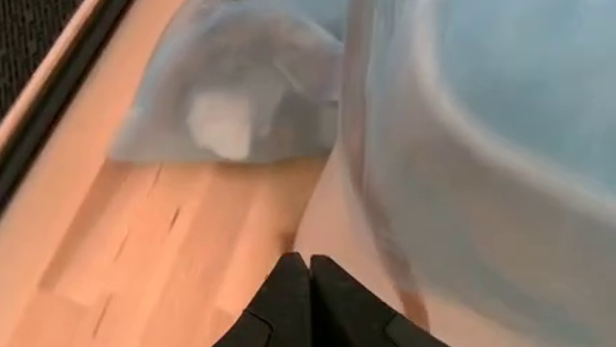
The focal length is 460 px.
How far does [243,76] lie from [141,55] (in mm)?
125

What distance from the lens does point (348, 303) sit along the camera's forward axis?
0.078 metres

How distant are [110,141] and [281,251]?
0.176m

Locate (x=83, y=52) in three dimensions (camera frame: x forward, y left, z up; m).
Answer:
(0.410, 0.207, 0.111)

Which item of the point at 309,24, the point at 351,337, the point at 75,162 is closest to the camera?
the point at 351,337

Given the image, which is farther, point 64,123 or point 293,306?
point 64,123

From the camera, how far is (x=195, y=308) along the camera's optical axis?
345 millimetres

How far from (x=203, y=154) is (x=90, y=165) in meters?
0.098

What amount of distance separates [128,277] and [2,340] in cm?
9.9

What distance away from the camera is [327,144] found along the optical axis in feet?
1.311

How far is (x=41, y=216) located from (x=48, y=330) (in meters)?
0.091

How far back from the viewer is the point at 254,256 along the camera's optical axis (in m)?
0.372

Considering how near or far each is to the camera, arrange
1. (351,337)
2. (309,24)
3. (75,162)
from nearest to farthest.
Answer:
1. (351,337)
2. (309,24)
3. (75,162)

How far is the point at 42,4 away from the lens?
72.5 centimetres

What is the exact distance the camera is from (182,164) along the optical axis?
0.393 m

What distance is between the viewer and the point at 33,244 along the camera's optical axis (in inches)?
13.37

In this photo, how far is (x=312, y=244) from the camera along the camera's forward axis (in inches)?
14.56

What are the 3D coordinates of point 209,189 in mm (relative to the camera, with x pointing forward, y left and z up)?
(388, 86, -14)

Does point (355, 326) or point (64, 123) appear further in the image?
point (64, 123)

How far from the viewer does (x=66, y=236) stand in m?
0.348

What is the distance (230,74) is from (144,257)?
16.3cm

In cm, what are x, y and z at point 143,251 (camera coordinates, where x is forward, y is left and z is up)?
(35.5, 13.3, -6.3)

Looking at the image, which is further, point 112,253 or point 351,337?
point 112,253
